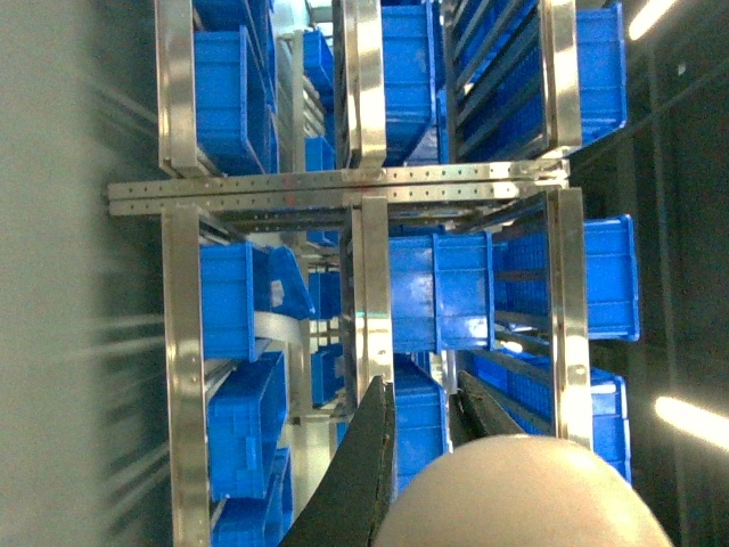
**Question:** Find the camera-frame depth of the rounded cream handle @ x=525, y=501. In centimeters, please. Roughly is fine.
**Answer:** Depth: 7 centimeters.

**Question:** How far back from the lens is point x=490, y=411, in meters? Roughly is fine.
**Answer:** Roughly 0.09 meters from the viewpoint.

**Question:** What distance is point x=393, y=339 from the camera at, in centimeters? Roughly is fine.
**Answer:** Approximately 132 centimeters.

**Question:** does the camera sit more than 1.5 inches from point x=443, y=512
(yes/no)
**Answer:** yes

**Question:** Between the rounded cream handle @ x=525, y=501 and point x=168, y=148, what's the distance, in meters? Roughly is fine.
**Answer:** roughly 1.43 meters

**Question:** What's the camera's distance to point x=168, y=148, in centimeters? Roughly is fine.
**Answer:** Close to 128 centimeters.

